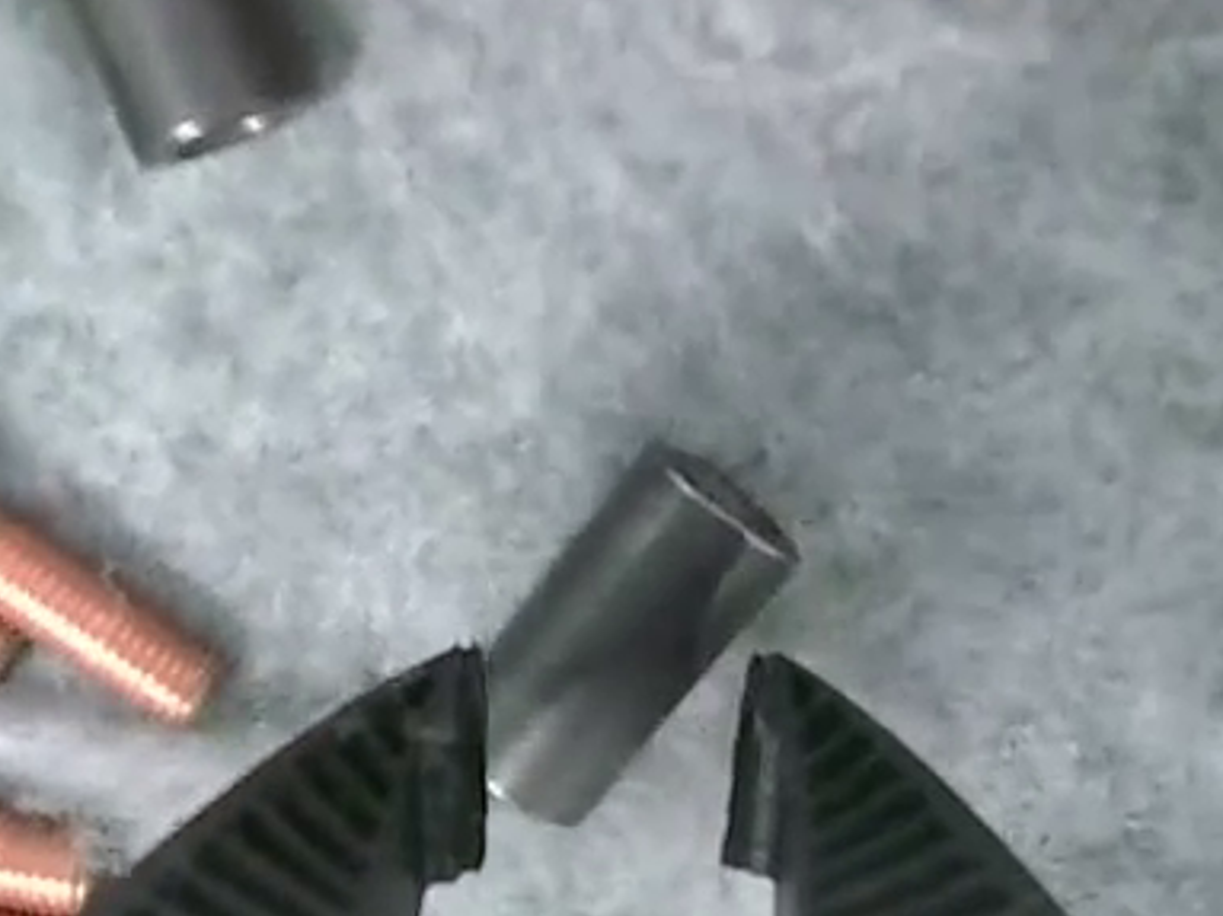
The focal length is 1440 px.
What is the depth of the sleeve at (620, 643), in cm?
14.0
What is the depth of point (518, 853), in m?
0.151
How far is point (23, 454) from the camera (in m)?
0.149
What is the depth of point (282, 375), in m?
0.144
